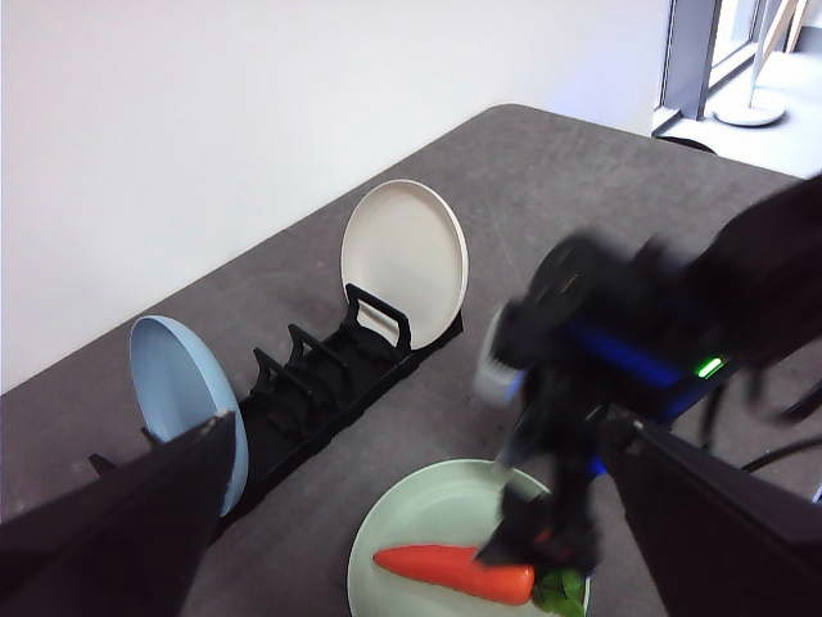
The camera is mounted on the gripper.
Query: Distance the end effector must still advance to come level with the carrot @ 448,573 (millimeters)? Tell me briefly.
Result: The carrot @ 448,573: 266 mm.
Query: Need the left-right offset of the plate @ 412,516 wrt the fingertips. Answer in millimeters. Tell me briefly.
Result: 7 mm left, approximately.
Query: How much should the hand move up or down, in its own frame, to line up with the plate @ 412,516 (millimeters)? Answer in a sentence.
Result: Nudge it 303 mm down.
Query: Which way should you move, and how far in each direction, so you point directly at the carrot @ 448,573 (millimeters)? Answer in a sentence.
Result: 24 mm right and 306 mm down should do it.
Query: How much farther forward along the tool axis is the plate @ 412,516 than the fingertips (millimeters)? Tell me briefly.
Result: 332 mm along the approach axis.
